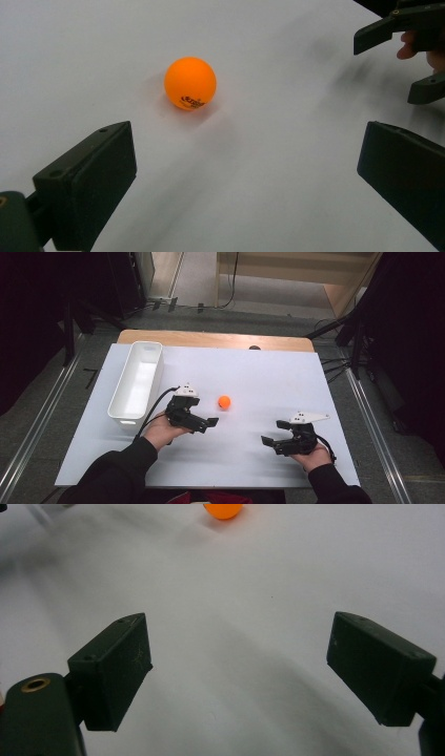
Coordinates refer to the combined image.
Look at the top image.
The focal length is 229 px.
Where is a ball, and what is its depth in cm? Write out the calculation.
Pixel: (190, 83)
Edge pixels: (190, 57), (190, 111)
Span in pixels = 111 - 57 = 54 px
True span: about 4.0 cm
Distance from the camera = focal length * true span / span in pixels = 229 * 4.0 / 54 = 17.0 cm
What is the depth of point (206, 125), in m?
0.18
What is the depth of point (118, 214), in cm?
13.6
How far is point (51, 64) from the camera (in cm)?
17.8
